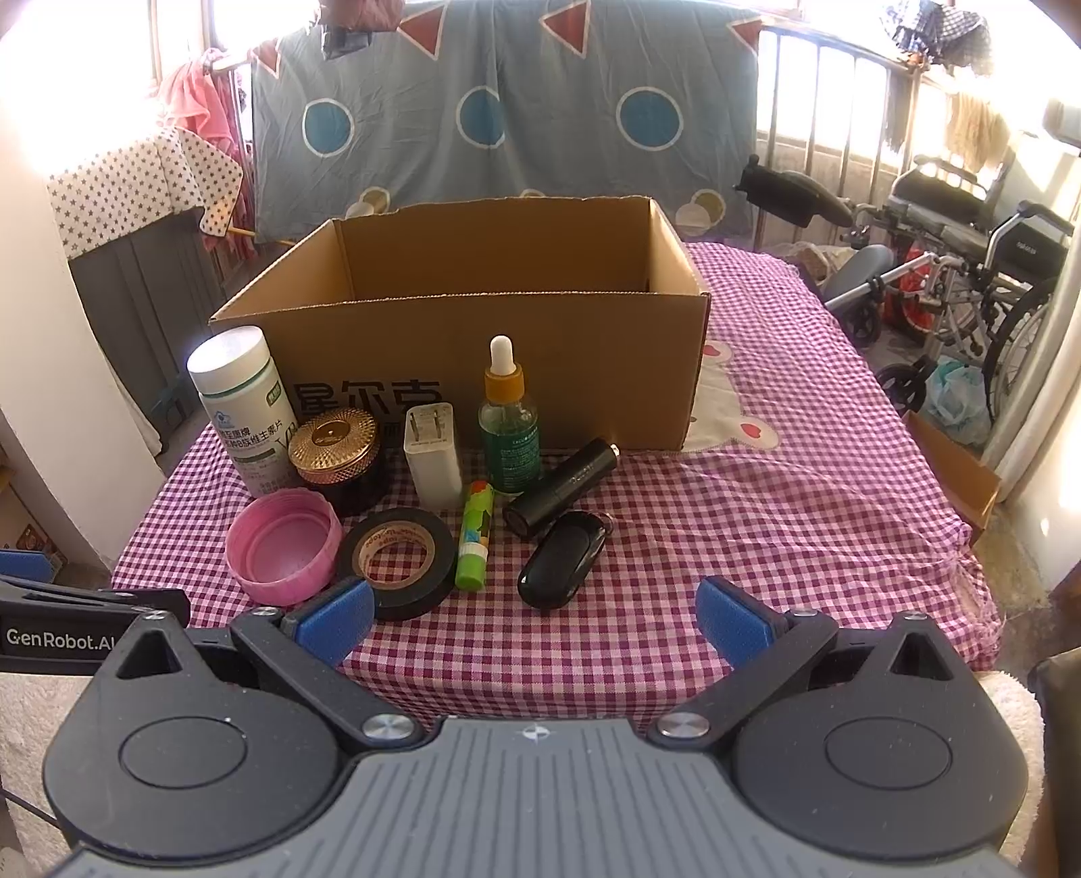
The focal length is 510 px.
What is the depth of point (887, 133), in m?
1.091
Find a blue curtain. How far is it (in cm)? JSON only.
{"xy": [500, 115], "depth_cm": 130.3}
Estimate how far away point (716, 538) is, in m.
0.268
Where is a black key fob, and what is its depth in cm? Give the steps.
Position in the image: (561, 568)
Opposite edges: (540, 542), (587, 574)
Span in the image = sqrt((587 - 540)**2 + (574 - 542)**2) = 57 px
Real span ~ 2.9 cm
Depth = focal length * real span / span in the image = 510 * 2.9 / 57 = 25.9 cm
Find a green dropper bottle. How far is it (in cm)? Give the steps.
Position in the image: (509, 426)
Opposite edges: (478, 419), (533, 409)
Span in the image = sqrt((533 - 478)**2 + (419 - 409)**2) = 56 px
Real span ~ 3.0 cm
Depth = focal length * real span / span in the image = 510 * 3.0 / 56 = 27.3 cm
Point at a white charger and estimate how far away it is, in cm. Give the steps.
Position in the image: (433, 453)
Opposite edges: (407, 461), (457, 455)
Span in the image = sqrt((457 - 407)**2 + (461 - 455)**2) = 50 px
Real span ~ 2.7 cm
Depth = focal length * real span / span in the image = 510 * 2.7 / 50 = 27.5 cm
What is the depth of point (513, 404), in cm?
26.5
